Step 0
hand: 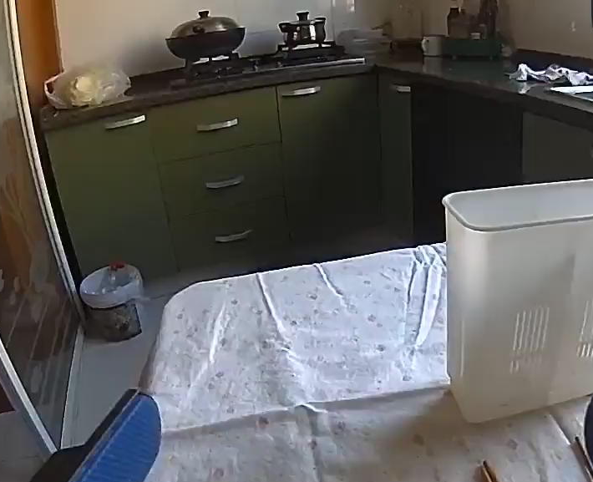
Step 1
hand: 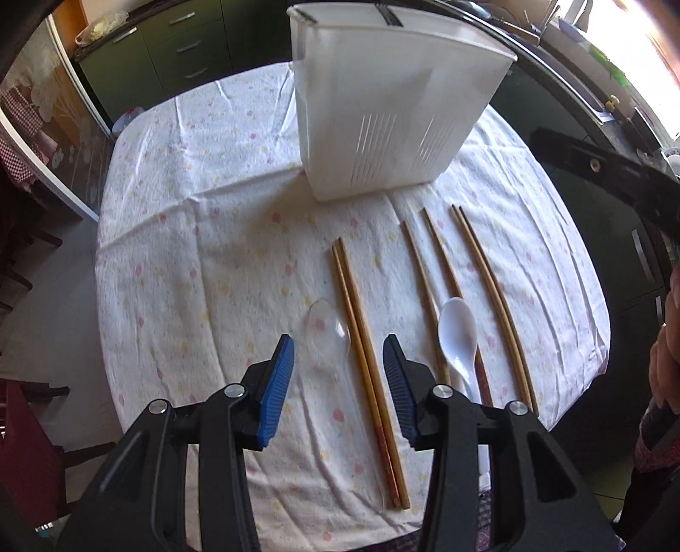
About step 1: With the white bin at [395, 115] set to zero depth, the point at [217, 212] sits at 7.5 centimeters.
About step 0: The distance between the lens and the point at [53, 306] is 157.3 centimeters.
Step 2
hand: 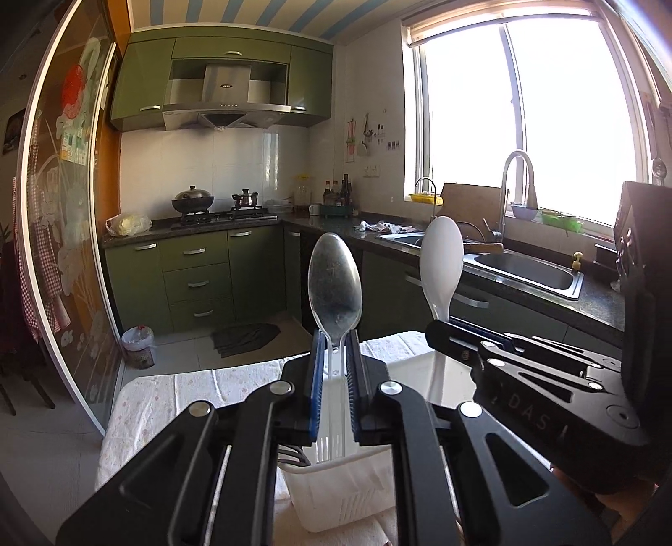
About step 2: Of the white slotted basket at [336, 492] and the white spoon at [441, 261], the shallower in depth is the white slotted basket.
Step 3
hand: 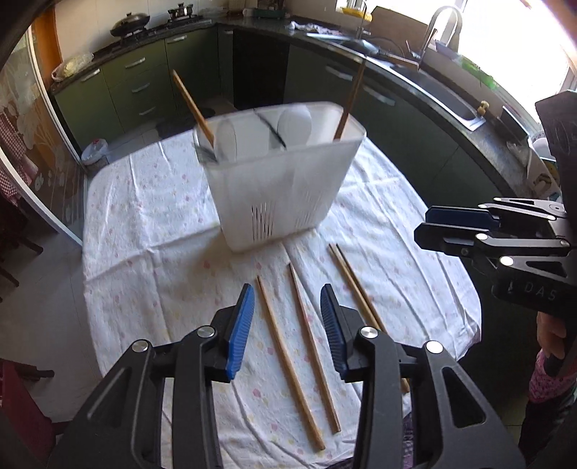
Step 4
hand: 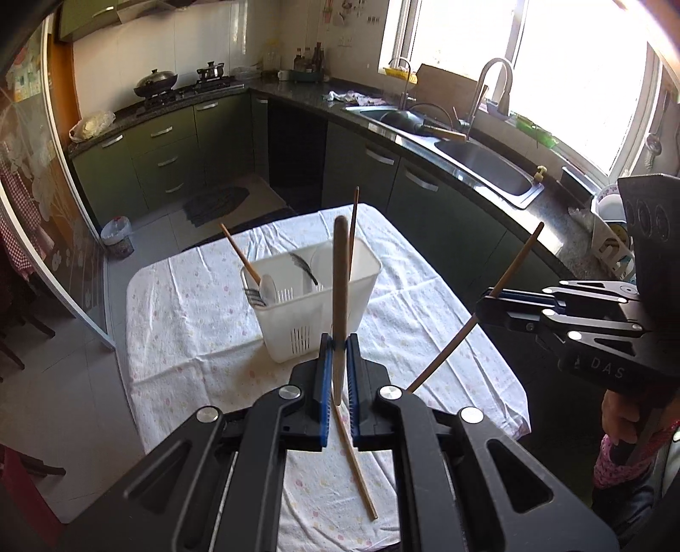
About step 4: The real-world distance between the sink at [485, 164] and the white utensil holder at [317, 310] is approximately 101.9 centimeters.
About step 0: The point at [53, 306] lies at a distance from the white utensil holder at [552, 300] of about 161.9 centimeters.
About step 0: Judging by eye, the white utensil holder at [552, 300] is 29.3 centimeters from the camera.
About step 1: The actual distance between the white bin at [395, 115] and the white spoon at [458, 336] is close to 17.2 centimeters.
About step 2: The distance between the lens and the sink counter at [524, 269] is 82.4 centimeters.
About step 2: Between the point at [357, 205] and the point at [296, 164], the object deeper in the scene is the point at [296, 164].
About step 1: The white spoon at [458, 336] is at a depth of 19.5 centimeters.
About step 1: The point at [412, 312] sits 20.2 centimeters from the camera.
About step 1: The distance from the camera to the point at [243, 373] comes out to 17.8 centimeters.
